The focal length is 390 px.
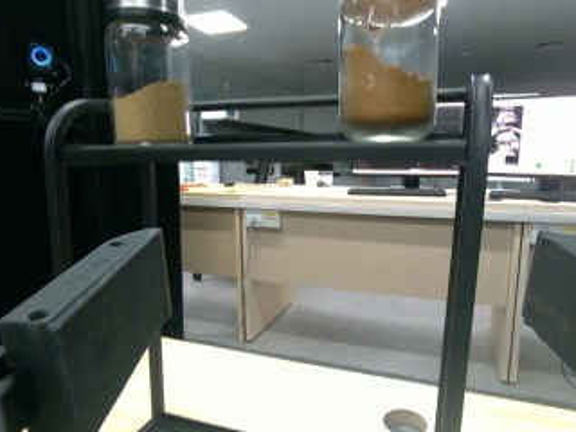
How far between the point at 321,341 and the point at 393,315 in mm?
554

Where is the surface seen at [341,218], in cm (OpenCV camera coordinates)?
(22.7, 1.2, 165.7)

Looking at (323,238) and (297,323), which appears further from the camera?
(297,323)

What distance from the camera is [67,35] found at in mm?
1453

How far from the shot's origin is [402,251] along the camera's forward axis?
5.154ft

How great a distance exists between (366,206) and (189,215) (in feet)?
2.706

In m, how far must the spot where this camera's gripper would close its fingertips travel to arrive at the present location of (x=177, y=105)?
0.218

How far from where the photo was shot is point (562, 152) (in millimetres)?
1619

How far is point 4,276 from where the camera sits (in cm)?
132.1

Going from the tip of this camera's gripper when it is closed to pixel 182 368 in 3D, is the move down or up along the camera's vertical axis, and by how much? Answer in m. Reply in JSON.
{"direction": "down", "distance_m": 0.190}

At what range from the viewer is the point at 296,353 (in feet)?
6.110

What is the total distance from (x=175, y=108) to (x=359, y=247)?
1.426 metres

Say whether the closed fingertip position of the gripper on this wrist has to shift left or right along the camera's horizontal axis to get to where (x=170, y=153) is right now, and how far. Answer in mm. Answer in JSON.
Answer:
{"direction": "left", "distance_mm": 91}

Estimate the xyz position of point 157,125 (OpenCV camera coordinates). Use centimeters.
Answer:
(-9.1, -6.4, 28.2)

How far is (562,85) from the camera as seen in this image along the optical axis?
4700 mm

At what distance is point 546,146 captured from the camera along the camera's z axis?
1.657 m

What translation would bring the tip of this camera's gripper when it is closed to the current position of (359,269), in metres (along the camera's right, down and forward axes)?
(0.290, 0.220, 1.549)

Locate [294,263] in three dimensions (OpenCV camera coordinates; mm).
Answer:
(32, 216, 1782)

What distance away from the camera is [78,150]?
0.959 ft

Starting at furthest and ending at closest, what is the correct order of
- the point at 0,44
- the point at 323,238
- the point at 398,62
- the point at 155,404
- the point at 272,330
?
the point at 272,330 > the point at 323,238 > the point at 0,44 > the point at 155,404 > the point at 398,62

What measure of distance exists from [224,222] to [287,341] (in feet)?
2.284

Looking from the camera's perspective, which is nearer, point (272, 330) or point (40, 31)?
point (40, 31)

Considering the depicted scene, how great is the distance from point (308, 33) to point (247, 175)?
2.014 metres

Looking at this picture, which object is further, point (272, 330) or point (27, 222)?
point (272, 330)

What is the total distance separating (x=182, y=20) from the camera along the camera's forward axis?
0.970ft

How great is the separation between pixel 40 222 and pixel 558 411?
1.534m

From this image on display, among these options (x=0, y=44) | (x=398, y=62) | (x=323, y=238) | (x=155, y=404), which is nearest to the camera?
(x=398, y=62)
